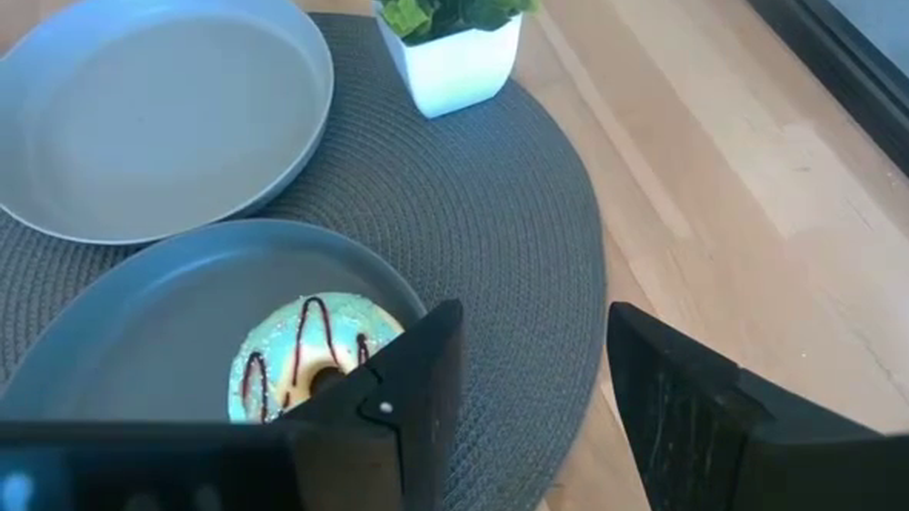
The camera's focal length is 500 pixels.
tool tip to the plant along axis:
157 mm
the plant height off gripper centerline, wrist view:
82 mm up
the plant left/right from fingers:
37 mm left
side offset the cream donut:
84 mm left
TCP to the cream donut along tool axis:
97 mm
